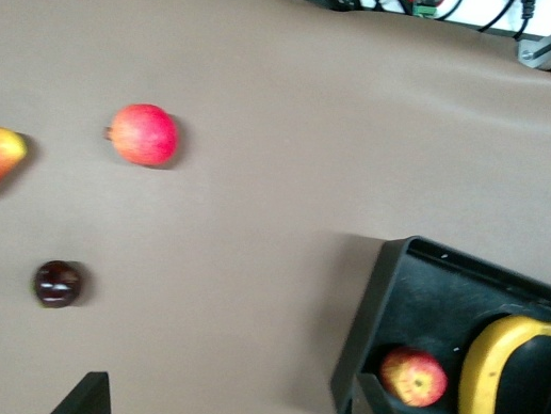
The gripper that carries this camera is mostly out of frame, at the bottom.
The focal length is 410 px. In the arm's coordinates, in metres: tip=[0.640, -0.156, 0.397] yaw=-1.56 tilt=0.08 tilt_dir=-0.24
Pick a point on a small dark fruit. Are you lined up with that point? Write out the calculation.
Small dark fruit: at (58, 281)
Spot straight below the gripper: (244, 280)
Gap right in the picture: about -0.230 m
Gap up in the picture: about 0.008 m
Picture right, in the arm's axes = (cos(yaw), sin(yaw)) = (cos(-1.56), sin(-1.56)) = (0.011, -1.000)
Picture up, in the arm's axes = (-sin(yaw), cos(yaw)) = (1.000, 0.011)
Move = gap right * picture right + gap up * picture up = -0.230 * (0.011, -1.000) + 0.008 * (1.000, 0.011) = (0.005, 0.230) m
Goal = tip + move = (0.640, -0.156) + (0.005, 0.230) = (0.645, 0.074) m
Length of the move = sqrt(0.005^2 + 0.230^2) = 0.230 m
Lined up (within 0.02 m)? 0.230 >= 0.02, so no
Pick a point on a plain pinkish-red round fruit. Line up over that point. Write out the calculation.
Plain pinkish-red round fruit: at (143, 132)
Spot straight below the gripper: (244, 280)
Gap right in the picture: about -0.114 m
Gap up in the picture: about 0.183 m
Picture right, in the arm's axes = (cos(yaw), sin(yaw)) = (cos(-1.56), sin(-1.56)) = (0.011, -1.000)
Picture up, in the arm's axes = (-sin(yaw), cos(yaw)) = (1.000, 0.011)
Move = gap right * picture right + gap up * picture up = -0.114 * (0.011, -1.000) + 0.183 * (1.000, 0.011) = (0.182, 0.116) m
Goal = tip + move = (0.640, -0.156) + (0.182, 0.116) = (0.822, -0.040) m
Length of the move = sqrt(0.182^2 + 0.116^2) = 0.216 m
Lined up before the move (within 0.02 m)? 0.216 >= 0.02, so no
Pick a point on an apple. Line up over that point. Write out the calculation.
Apple: at (410, 375)
Spot straight below the gripper: (244, 280)
Gap right in the picture: about 0.204 m
Gap up in the picture: about -0.113 m
Picture right, in the arm's axes = (cos(yaw), sin(yaw)) = (cos(-1.56), sin(-1.56)) = (0.011, -1.000)
Picture up, in the arm's axes = (-sin(yaw), cos(yaw)) = (1.000, 0.011)
Move = gap right * picture right + gap up * picture up = 0.204 * (0.011, -1.000) + (-0.113) * (1.000, 0.011) = (-0.111, -0.205) m
Goal = tip + move = (0.640, -0.156) + (-0.111, -0.205) = (0.529, -0.361) m
Length of the move = sqrt((-0.111)^2 + (-0.205)^2) = 0.233 m
Lined up before the move (within 0.02 m)? 0.233 >= 0.02, so no
